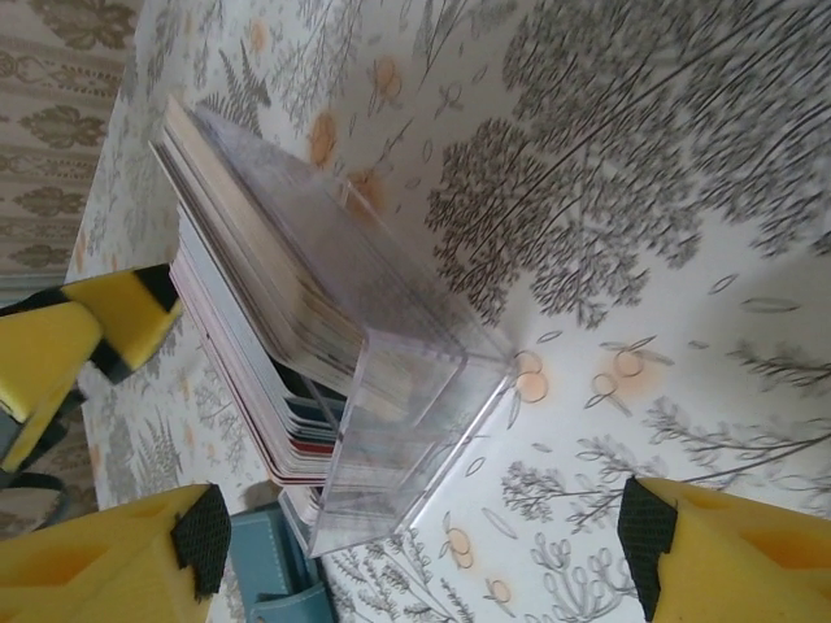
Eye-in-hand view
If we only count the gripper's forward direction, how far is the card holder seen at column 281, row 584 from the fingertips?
approx. 9 centimeters
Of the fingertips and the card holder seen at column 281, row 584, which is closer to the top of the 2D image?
the fingertips
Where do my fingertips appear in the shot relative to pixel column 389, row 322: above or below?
below
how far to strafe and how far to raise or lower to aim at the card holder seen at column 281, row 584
7 centimeters to the left, 15 centimeters down
